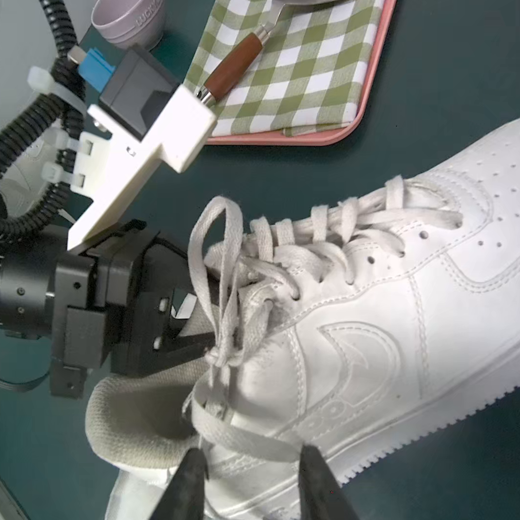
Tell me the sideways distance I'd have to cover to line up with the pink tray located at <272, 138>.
Maybe 3.0 centimeters to the right.
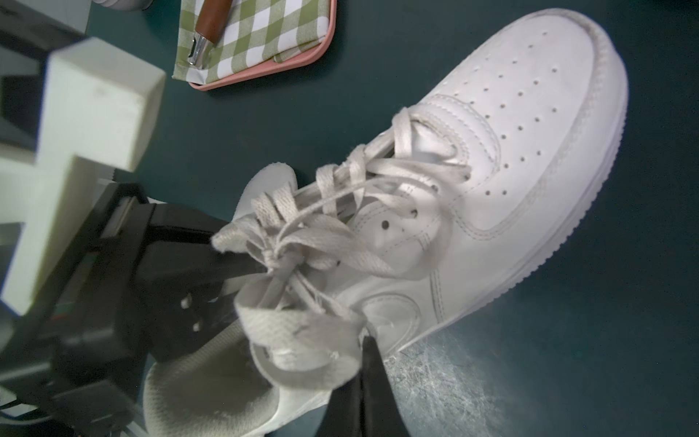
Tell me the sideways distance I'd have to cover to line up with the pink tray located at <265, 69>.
Maybe 9.8 centimeters to the left.
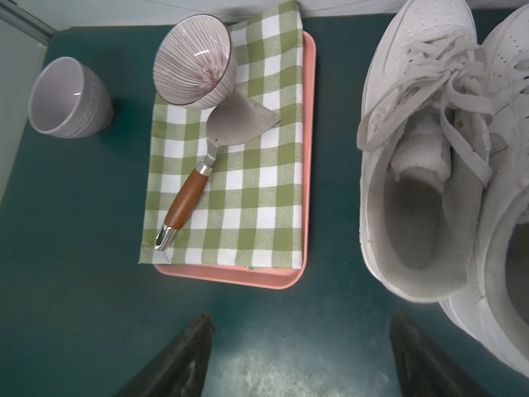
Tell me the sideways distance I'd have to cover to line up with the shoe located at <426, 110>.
Maybe 9.5 centimeters to the right.
